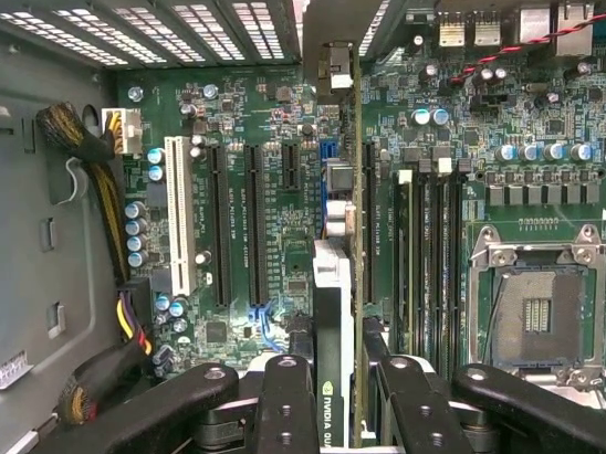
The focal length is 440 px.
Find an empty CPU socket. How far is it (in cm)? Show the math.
Position in the image: (533, 308)
Opposite edges: (468, 297), (605, 297)
Span in pixels = 605 - 468 = 137 px
Physical span ≈ 7.8 cm
Distance from the camera = focal length × physical span / span in pixels = 440 × 7.8 / 137 = 25.1 cm
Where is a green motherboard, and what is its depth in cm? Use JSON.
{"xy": [242, 125], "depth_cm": 24.1}
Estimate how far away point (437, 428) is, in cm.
7.9
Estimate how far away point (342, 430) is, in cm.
12.8
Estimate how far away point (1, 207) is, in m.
0.162
